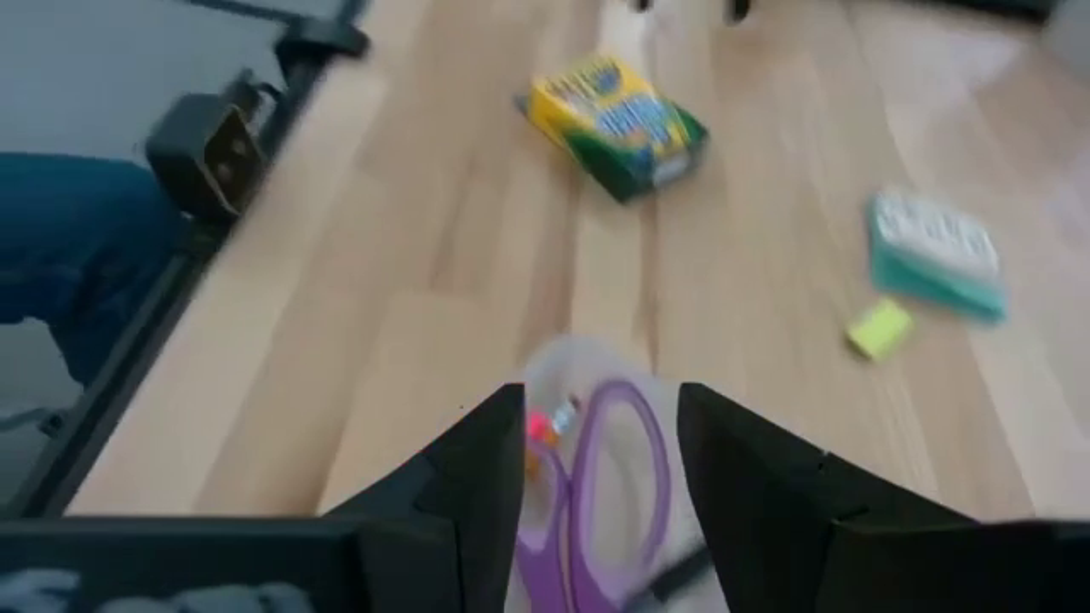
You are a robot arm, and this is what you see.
First claim: the tiny yellow eraser seen at column 876, row 334 is not nearer the camera than the purple-handled scissors seen at column 603, row 586. Second claim: the purple-handled scissors seen at column 603, row 586 is not nearer the camera than the tiny yellow eraser seen at column 876, row 334. Which is mistaken, the second claim or the first claim?
=> The second claim
Looking at this photo directly, which side of the picture is the tiny yellow eraser seen at column 876, row 334 on, left or right?
=> Right
Which of the purple-handled scissors seen at column 603, row 586 or the tiny yellow eraser seen at column 876, row 334 would a ball rolled straight from the camera at constant speed hit first, if aimed at each in turn?
=> The purple-handled scissors
If the box drawn around the purple-handled scissors seen at column 603, row 586 is expanded until it covers the tiny yellow eraser seen at column 876, row 334 too, which vertical edge of the box stays where it was, the right or left one?
=> Left
